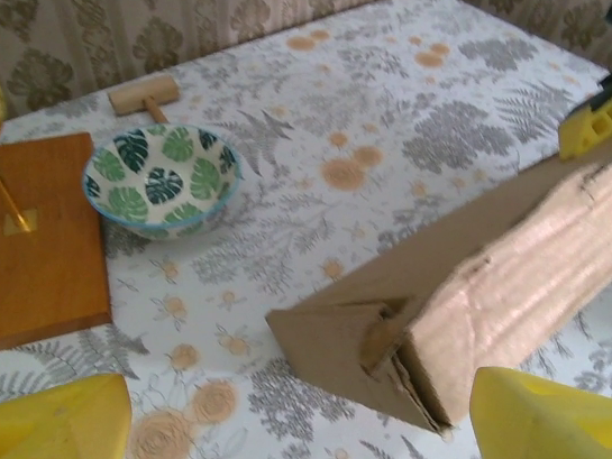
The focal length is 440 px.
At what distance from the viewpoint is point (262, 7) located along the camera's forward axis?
1.978 feet

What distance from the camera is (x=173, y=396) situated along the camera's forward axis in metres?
0.291

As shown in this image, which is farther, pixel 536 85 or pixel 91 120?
pixel 536 85

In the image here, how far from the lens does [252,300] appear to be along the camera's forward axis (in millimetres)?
345

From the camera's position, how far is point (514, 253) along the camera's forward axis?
185mm

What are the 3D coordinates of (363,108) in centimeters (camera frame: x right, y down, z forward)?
(6.8, -14.6, 52.9)

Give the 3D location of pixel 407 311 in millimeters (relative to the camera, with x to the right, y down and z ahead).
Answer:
(38, 31, 165)

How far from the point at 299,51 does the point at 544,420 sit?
1.978ft

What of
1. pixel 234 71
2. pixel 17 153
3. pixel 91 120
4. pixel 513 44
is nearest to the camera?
pixel 17 153

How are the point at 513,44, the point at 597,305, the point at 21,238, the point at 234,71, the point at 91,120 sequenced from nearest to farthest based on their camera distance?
the point at 21,238 < the point at 597,305 < the point at 91,120 < the point at 234,71 < the point at 513,44

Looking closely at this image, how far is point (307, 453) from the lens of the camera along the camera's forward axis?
10.90 inches

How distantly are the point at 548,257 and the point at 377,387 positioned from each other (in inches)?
3.71

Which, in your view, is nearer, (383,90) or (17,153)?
(17,153)

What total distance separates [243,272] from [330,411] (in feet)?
0.426

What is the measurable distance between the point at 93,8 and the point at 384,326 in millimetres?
475

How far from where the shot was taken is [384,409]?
0.193 meters

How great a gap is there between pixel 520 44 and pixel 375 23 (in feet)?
0.735

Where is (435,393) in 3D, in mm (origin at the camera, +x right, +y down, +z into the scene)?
(48, 61, 162)

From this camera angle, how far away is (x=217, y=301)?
341mm

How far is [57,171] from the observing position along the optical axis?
0.389m

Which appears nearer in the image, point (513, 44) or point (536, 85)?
point (536, 85)

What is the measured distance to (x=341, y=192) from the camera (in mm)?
432

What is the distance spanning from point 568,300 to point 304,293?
0.645 ft
